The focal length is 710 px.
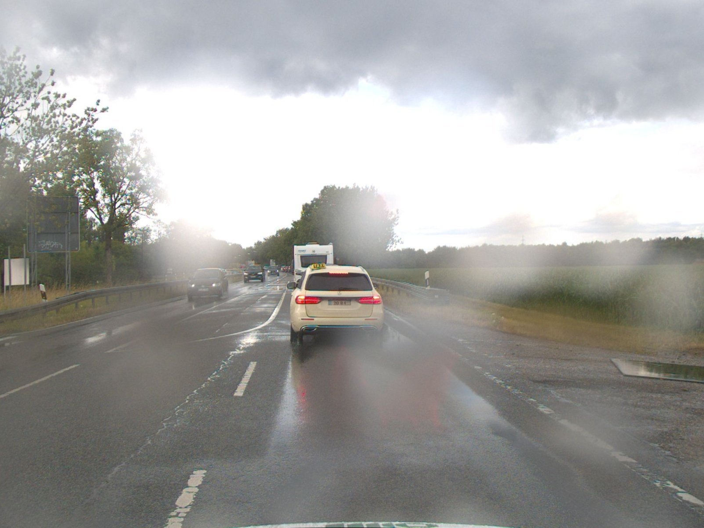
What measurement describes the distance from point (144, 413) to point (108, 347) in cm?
694

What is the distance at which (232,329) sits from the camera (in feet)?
55.8

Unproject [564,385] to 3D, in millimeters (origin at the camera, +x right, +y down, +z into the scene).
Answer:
(2829, 1537, 9498)

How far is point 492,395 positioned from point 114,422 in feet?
13.7

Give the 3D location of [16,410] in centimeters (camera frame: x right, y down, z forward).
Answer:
(-359, 150, 759)

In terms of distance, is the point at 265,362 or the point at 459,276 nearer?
the point at 265,362

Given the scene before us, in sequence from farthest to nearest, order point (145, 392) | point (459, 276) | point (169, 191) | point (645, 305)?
point (459, 276) → point (169, 191) → point (645, 305) → point (145, 392)

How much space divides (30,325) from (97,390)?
40.7ft

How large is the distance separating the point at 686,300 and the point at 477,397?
14780mm

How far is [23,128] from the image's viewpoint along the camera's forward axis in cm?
3466

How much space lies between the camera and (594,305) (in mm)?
27255

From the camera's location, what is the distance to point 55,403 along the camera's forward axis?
8.08 m

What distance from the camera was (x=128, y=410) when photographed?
744 cm

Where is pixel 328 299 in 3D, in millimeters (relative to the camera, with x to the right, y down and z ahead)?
(-418, 625, 12923)

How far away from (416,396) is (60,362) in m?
6.43

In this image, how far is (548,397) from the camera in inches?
327

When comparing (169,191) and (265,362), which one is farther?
(169,191)

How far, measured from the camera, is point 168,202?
49595 mm

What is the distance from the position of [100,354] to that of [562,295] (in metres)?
22.7

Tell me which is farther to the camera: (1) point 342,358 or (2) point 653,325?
(2) point 653,325

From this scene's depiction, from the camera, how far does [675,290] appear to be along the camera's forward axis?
67.9 feet

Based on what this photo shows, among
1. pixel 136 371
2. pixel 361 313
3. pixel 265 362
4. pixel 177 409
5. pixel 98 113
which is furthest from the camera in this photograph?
pixel 98 113

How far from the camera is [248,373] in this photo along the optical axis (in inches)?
395
